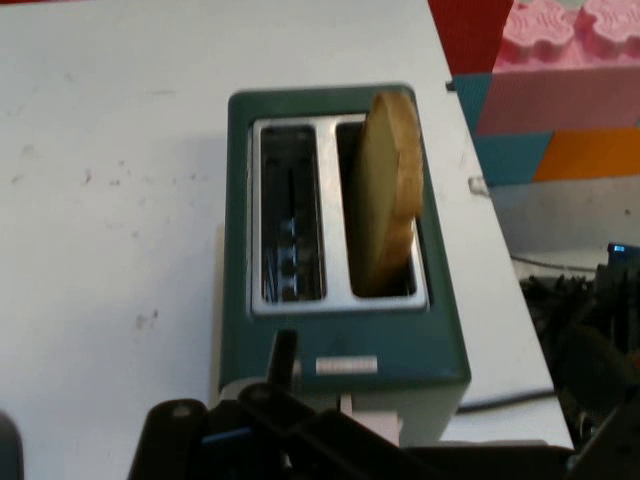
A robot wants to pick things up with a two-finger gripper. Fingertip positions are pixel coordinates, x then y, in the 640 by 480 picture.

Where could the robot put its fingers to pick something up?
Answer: [[360, 168], [432, 164]]

